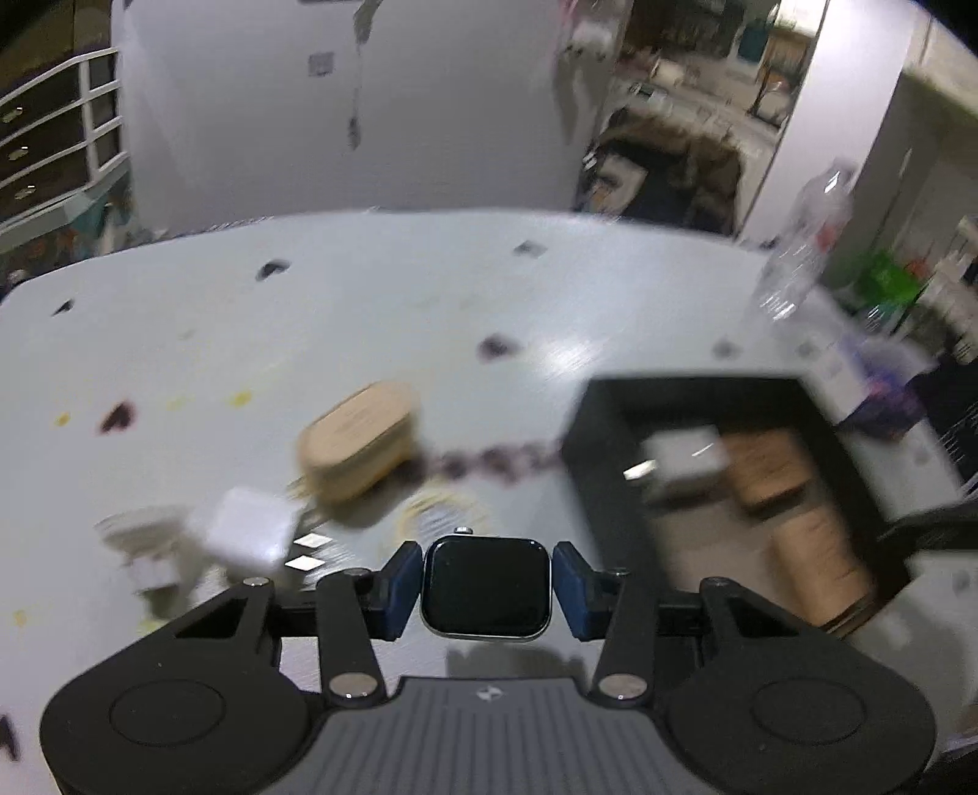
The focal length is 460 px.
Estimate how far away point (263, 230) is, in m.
0.41
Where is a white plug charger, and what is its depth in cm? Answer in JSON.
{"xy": [248, 534], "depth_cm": 19.3}
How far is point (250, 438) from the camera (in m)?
0.26
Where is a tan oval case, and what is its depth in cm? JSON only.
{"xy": [358, 445], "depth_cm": 21.9}
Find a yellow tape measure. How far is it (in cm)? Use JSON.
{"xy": [444, 512], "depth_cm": 22.9}
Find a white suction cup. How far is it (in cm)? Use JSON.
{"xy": [132, 539], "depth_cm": 16.4}
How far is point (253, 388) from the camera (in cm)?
27.9
